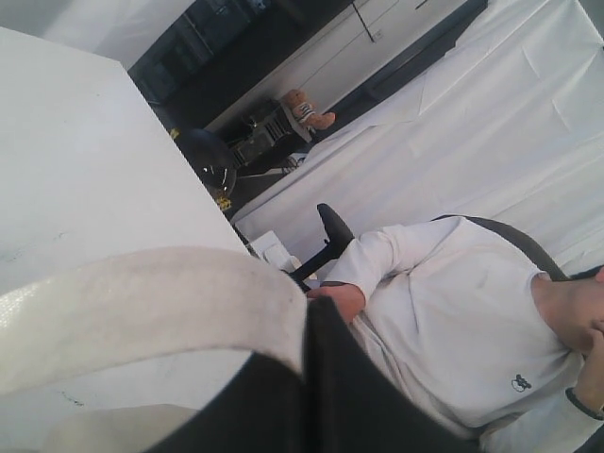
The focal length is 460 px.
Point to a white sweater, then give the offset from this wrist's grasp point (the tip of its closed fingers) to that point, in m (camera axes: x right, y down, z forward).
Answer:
(453, 321), offset (0.293, 0.191, 0.782)

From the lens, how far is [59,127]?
44.1 centimetres

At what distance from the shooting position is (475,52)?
6.113ft

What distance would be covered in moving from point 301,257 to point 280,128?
0.703m

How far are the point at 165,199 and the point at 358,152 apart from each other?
1.552 metres

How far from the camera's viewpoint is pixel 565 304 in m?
0.848

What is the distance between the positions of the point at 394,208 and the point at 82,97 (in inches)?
62.40

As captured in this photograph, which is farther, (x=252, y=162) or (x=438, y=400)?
(x=252, y=162)

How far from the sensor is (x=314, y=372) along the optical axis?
0.085 m

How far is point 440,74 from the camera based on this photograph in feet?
6.270

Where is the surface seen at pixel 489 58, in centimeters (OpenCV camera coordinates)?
(75.3, -58.6, 187.0)

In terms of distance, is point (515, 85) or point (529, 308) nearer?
point (529, 308)

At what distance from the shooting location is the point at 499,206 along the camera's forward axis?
1806 mm

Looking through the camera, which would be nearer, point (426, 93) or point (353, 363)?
point (353, 363)

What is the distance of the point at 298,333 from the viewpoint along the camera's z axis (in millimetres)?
95

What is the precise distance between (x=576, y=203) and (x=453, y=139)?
509mm

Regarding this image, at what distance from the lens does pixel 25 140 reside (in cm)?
39.7

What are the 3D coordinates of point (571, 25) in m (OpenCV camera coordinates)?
(1.034, -0.687, 1.791)

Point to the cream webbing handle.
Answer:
[142, 301]
